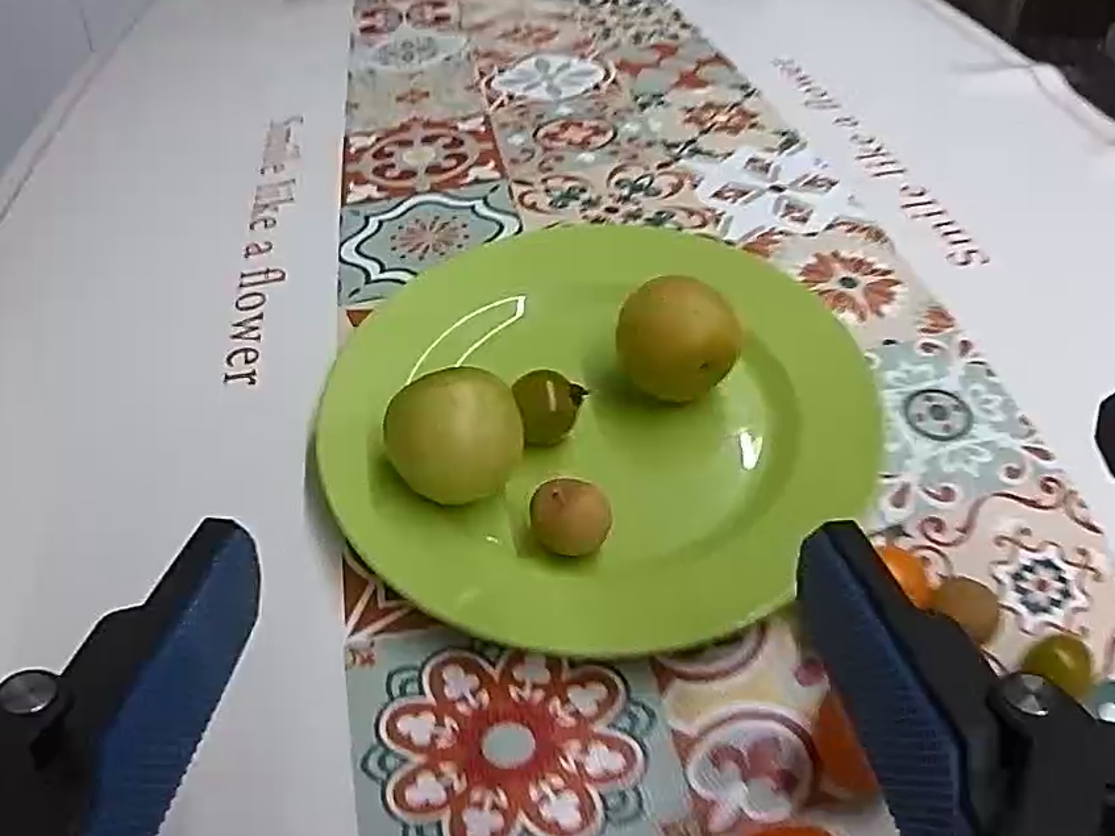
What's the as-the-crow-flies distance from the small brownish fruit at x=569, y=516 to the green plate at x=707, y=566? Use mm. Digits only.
49
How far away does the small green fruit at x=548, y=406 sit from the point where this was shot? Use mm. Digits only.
297
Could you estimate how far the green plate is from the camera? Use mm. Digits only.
254
